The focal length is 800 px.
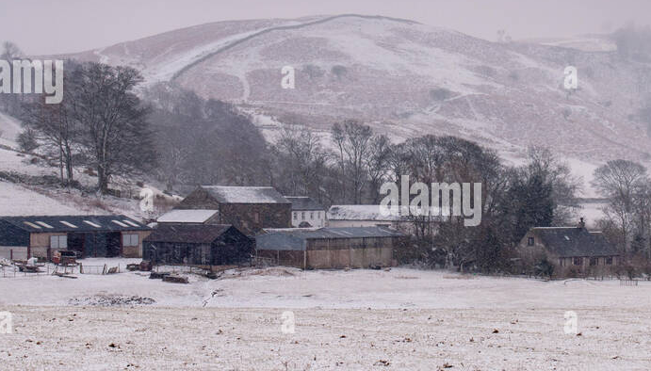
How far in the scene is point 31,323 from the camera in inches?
1330

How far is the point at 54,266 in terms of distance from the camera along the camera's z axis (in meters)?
63.3

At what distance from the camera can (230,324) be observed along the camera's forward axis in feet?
111

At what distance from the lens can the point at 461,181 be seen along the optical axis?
76011 mm

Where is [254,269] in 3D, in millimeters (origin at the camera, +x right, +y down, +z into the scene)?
(-5700, 6949, 66862)

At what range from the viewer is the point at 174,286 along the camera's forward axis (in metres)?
54.6

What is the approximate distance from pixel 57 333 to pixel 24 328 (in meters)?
2.46

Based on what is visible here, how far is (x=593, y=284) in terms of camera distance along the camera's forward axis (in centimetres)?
6019

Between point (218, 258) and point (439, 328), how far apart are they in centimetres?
4162

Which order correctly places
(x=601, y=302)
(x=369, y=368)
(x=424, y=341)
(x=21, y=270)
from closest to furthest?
1. (x=369, y=368)
2. (x=424, y=341)
3. (x=601, y=302)
4. (x=21, y=270)

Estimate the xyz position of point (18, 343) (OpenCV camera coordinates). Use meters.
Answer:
(-9.95, 5.20, 27.49)

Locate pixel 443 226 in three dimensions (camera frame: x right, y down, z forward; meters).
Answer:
(10.79, 3.73, 72.89)

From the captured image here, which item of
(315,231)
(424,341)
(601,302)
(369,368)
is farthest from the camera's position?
(315,231)

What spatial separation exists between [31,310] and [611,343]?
90.4 feet

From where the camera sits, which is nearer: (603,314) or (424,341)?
(424,341)

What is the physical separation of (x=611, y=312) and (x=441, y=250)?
35612 millimetres

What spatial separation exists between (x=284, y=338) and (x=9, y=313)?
48.4ft

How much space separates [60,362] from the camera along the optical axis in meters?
23.7

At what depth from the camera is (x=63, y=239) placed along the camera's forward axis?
235ft

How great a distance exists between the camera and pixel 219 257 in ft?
233

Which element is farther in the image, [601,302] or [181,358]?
[601,302]

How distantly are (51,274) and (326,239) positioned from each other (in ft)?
78.7

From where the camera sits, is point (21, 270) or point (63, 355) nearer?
point (63, 355)
